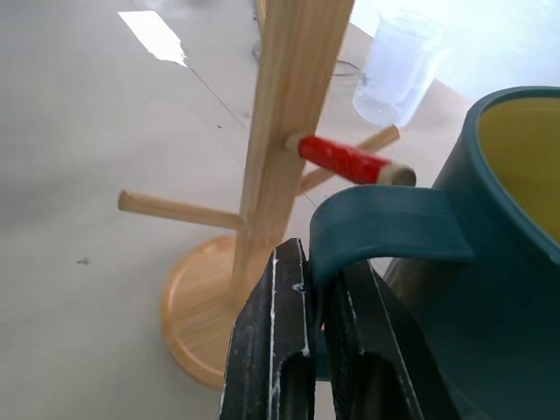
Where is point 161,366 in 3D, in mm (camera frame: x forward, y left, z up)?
(229, 76, -105)

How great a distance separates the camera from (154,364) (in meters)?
0.229

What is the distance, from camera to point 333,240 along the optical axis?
0.234 ft

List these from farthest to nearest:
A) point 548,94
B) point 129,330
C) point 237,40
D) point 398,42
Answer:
1. point 237,40
2. point 398,42
3. point 129,330
4. point 548,94

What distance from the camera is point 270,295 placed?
69 millimetres

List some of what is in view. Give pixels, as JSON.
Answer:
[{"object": "mug", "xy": [500, 289]}]

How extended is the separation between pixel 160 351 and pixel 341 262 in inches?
8.20

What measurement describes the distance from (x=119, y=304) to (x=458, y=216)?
0.243 m

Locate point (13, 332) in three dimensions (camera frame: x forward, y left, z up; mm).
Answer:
(224, 172, -81)

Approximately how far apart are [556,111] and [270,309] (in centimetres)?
9.3

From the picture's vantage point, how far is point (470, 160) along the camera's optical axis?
69 mm

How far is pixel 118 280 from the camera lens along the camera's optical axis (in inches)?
10.24

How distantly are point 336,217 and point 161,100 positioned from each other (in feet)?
1.284

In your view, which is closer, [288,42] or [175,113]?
[288,42]

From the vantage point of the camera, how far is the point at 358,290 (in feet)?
0.229

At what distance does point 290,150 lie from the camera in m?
0.149

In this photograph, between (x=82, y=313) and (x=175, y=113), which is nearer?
(x=82, y=313)

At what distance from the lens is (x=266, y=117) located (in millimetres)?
141
